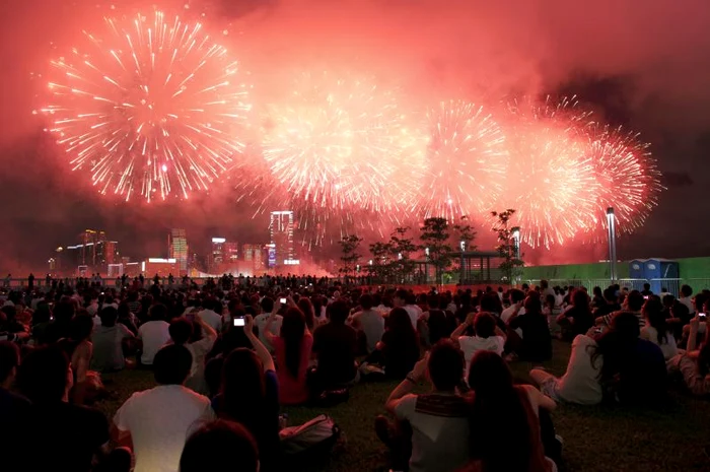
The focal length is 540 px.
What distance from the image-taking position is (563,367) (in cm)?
1159

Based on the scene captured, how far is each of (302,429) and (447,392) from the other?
6.96 ft

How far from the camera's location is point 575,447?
20.8ft

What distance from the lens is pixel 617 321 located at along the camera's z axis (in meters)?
7.35

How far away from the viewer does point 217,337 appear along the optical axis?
933 centimetres

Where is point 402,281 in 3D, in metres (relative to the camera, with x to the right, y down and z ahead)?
(5.22, 5.05, 59.59)

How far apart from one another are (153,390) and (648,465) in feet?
16.7

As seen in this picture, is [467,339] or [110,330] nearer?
[467,339]

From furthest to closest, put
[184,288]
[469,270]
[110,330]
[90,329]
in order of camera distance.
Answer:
[469,270] > [184,288] > [110,330] > [90,329]

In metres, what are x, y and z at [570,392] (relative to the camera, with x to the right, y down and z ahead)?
(3.10, 2.25, 7.75)

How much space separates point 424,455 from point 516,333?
8533 mm

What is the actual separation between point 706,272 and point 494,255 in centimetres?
2045

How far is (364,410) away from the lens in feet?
26.6

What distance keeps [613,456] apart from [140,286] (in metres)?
26.3

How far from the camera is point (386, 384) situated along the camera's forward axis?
32.4 ft

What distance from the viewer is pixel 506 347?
11773 millimetres

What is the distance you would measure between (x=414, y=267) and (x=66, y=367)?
57.4 meters

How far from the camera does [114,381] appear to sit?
425 inches

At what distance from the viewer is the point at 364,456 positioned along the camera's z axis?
6152 millimetres

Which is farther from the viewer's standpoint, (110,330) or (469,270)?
(469,270)

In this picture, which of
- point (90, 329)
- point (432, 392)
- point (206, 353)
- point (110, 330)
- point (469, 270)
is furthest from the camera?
point (469, 270)

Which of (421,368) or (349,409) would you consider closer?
(421,368)

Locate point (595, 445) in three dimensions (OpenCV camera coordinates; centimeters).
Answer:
(285, 247, 638)
